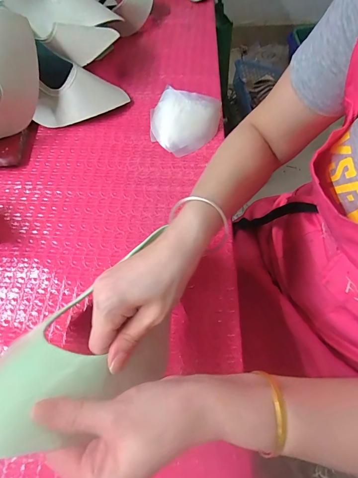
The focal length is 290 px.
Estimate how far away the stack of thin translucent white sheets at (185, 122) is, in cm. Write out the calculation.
Edges: (150, 121), (220, 121)
Physical span ≈ 10.6 cm
Apparent span = 220 - 150 = 70 px
Distance = focal length · physical span / apparent span = 290 · 10.6 / 70 = 43.9 cm
